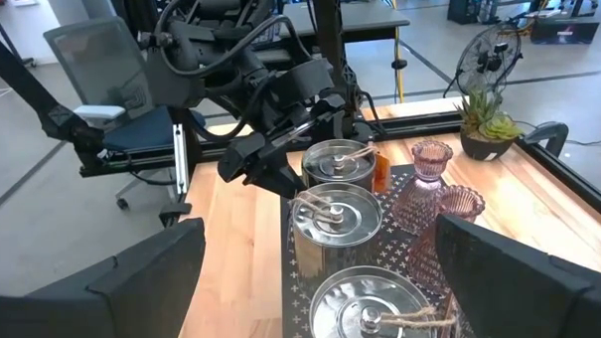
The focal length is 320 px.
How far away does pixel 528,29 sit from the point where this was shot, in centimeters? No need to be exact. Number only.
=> 390
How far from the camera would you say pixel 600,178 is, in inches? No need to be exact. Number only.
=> 73
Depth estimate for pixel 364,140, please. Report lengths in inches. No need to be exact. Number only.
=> 30
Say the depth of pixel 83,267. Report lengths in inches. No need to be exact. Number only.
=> 63
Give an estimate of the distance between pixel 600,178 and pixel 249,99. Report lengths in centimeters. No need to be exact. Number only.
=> 233
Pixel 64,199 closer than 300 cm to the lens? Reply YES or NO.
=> YES
